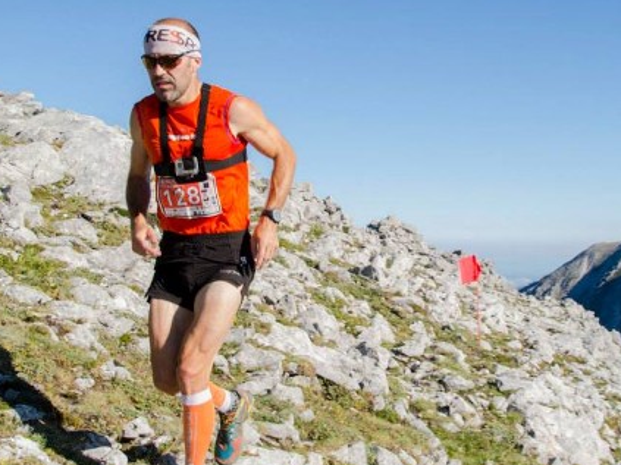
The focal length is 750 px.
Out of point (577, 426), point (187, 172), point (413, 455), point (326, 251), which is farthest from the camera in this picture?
point (326, 251)

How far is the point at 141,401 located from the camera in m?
9.32

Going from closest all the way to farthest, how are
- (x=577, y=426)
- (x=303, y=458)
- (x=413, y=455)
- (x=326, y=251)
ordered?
(x=303, y=458) < (x=413, y=455) < (x=577, y=426) < (x=326, y=251)

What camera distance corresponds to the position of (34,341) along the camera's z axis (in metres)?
9.93

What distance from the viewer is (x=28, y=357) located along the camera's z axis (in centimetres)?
937

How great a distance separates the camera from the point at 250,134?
6514 millimetres

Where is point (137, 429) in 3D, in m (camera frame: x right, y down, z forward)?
(-1.90, 2.17, 8.32)

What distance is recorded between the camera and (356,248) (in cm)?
2399

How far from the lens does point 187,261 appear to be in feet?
22.1

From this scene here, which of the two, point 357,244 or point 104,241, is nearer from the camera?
point 104,241

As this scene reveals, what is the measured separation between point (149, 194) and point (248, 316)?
684 cm

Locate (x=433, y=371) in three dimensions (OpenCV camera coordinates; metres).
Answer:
(2.57, 2.90, 15.41)

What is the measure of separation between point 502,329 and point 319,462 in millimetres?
14086

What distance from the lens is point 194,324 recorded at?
6477 millimetres

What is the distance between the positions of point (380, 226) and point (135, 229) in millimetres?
25858

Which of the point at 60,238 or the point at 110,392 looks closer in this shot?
the point at 110,392

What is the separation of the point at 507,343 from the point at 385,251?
19.3 ft

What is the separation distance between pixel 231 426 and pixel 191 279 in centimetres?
174

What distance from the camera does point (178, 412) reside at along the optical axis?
9.46 metres

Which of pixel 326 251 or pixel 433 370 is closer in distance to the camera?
pixel 433 370

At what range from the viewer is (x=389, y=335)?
56.1 feet

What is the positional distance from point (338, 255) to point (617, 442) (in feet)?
31.8

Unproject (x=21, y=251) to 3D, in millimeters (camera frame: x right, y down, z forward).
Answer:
(-5246, 348, 13845)
